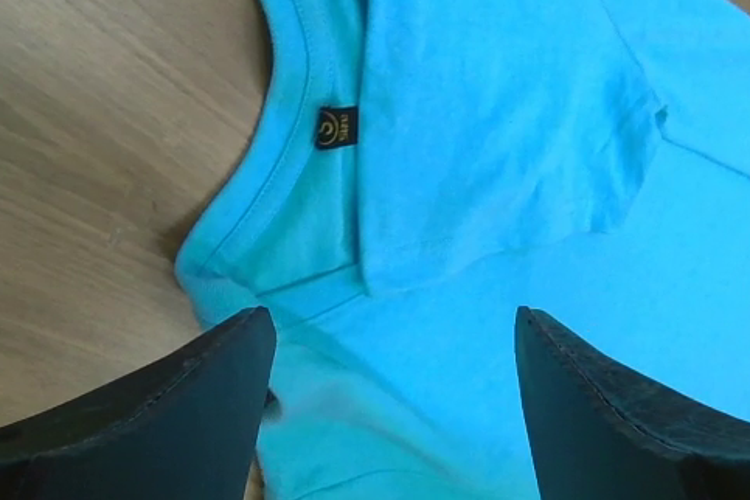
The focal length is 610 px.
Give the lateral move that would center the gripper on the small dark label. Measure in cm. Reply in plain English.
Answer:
Estimate: 2.3 cm to the left.
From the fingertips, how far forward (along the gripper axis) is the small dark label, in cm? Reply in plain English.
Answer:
9.9 cm more.
